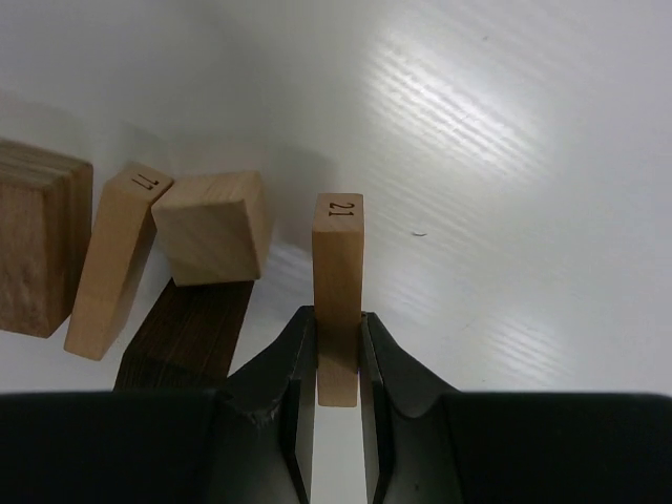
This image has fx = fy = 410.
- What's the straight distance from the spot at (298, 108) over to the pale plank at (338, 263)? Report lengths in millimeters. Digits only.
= 61
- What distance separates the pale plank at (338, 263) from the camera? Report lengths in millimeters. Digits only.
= 117
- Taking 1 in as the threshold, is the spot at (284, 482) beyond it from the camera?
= yes
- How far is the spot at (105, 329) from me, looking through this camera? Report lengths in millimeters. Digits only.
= 156
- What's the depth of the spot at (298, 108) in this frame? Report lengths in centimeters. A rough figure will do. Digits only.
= 14
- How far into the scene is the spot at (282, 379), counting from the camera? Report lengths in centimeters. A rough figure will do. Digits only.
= 8
